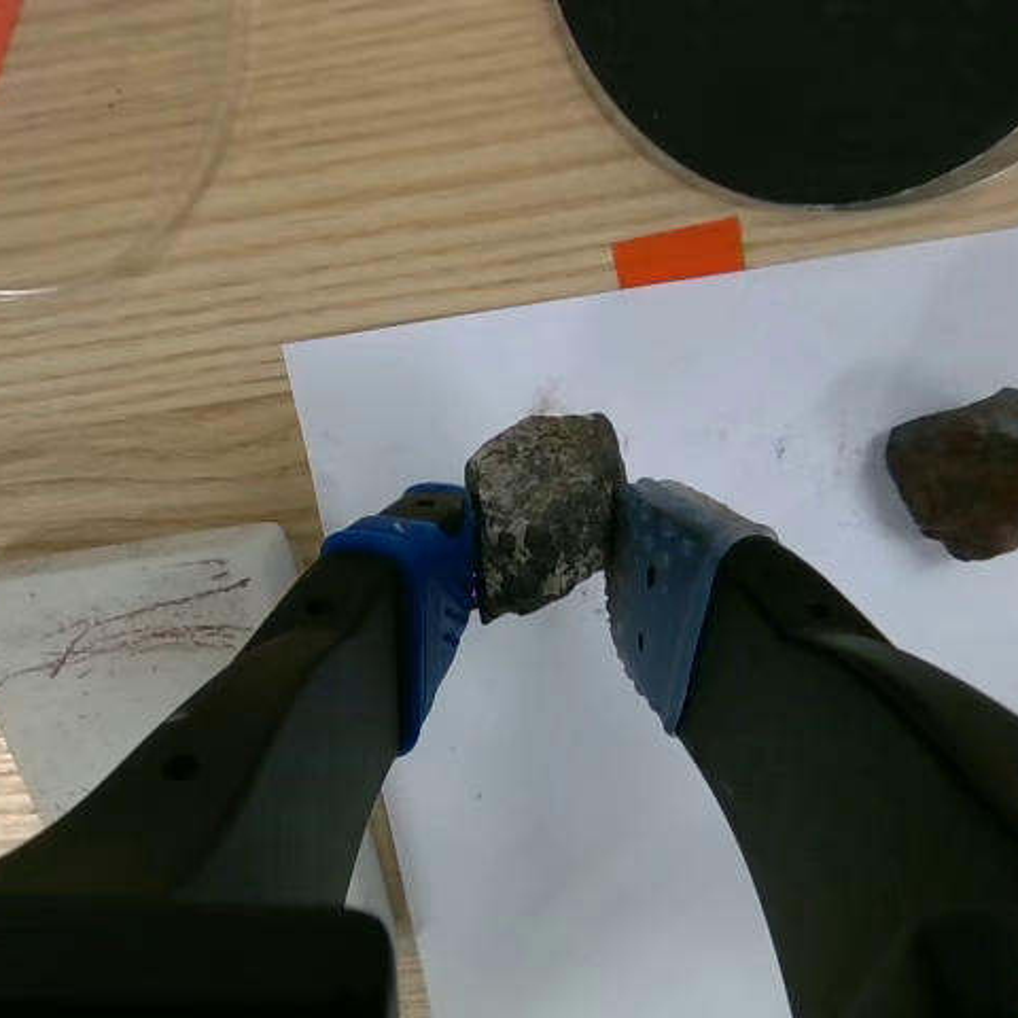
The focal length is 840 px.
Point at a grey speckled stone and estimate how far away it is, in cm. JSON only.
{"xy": [546, 478], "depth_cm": 12.7}
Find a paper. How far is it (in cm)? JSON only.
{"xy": [575, 879], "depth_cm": 17.4}
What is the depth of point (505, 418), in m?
0.143
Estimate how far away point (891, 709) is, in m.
0.079
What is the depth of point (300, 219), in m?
0.135
